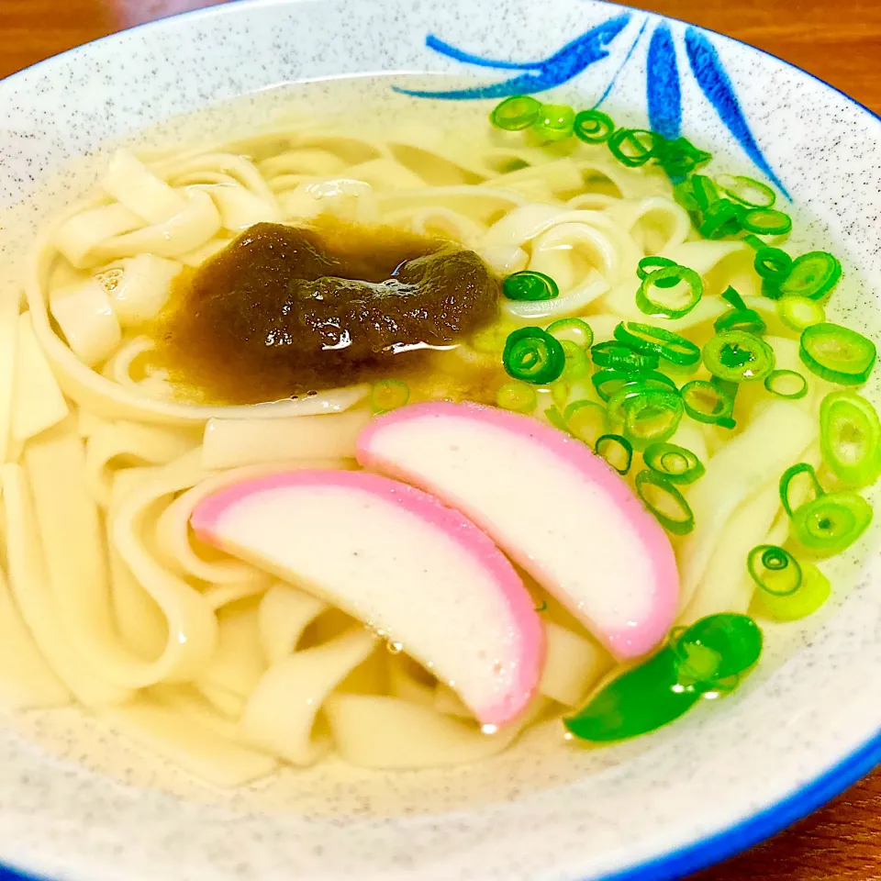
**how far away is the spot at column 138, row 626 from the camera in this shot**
~0.190 m.

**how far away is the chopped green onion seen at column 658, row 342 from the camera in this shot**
~0.206 m.

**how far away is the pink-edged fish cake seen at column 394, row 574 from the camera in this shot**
~0.180 m.

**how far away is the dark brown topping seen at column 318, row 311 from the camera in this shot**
~0.211 m.

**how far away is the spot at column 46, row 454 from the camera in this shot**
~0.206 m.

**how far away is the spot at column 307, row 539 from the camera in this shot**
~0.184 m.

